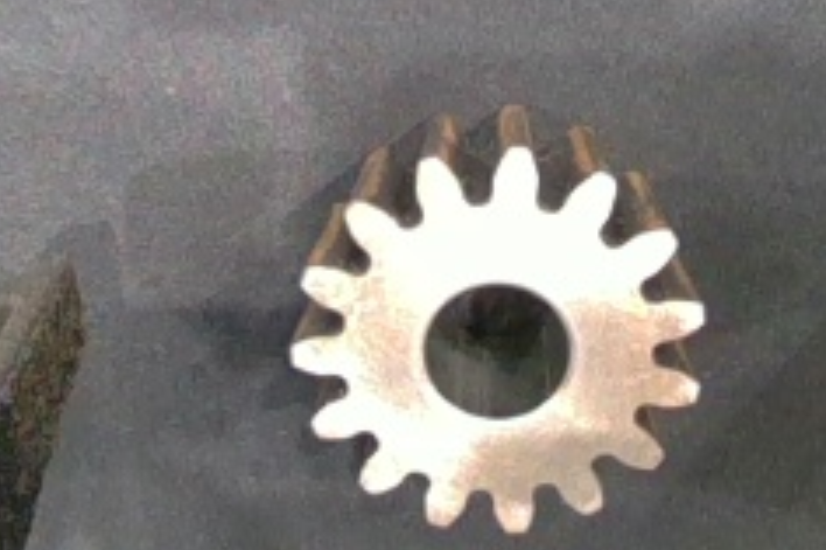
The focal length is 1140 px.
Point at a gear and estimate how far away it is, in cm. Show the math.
Pixel: (495, 271)
Edges: (331, 225), (645, 410)
Span in the image = sqrt((645 - 331)**2 + (410 - 225)**2) = 364 px
Physical span ~ 3.8 cm
Distance = focal length * physical span / span in the image = 1140 * 3.8 / 364 = 11.9 cm
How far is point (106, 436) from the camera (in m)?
0.150
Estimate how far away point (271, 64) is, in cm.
13.0
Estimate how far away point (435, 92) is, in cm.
13.0
